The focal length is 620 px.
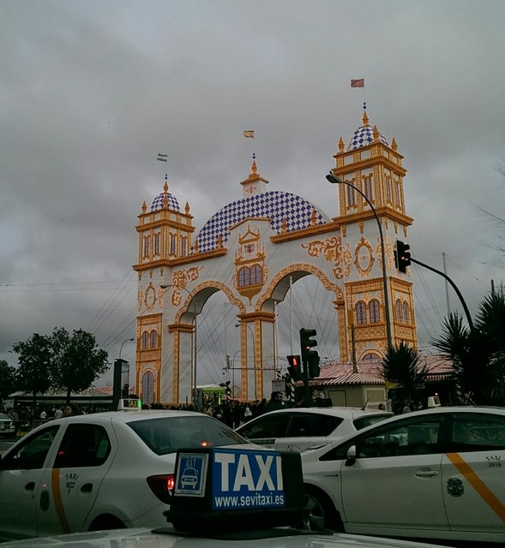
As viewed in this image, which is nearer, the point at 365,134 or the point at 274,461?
the point at 274,461

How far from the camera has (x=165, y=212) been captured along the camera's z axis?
4419 cm

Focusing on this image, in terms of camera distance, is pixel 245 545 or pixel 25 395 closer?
pixel 245 545

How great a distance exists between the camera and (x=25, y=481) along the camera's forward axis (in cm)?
617

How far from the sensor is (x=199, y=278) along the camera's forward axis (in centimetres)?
4141

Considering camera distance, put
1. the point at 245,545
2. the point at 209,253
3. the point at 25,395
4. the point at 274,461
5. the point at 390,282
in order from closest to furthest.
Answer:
the point at 245,545 < the point at 274,461 < the point at 390,282 < the point at 209,253 < the point at 25,395

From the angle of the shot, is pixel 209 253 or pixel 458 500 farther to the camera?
pixel 209 253

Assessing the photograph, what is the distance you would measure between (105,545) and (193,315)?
4036cm

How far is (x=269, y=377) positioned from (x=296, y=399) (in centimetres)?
1812

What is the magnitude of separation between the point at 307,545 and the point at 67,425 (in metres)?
4.53

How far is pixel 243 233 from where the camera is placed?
3938cm

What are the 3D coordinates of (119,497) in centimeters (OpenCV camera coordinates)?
(-112, 189, 521)

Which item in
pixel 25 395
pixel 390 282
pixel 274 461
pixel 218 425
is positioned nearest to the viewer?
pixel 274 461

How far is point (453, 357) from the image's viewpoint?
41.1ft

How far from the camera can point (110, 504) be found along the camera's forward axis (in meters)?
5.24

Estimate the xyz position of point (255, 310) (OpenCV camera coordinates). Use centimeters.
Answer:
(21, 221, 3744)

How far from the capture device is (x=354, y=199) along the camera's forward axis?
112 feet

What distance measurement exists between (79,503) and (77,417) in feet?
3.25

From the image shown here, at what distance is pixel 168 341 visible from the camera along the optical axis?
41844mm

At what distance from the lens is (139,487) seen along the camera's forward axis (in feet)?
16.8

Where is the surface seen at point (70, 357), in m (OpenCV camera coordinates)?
(-14.50, 6.67, 49.22)

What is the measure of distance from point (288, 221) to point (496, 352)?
25845mm

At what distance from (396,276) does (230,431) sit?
1087 inches
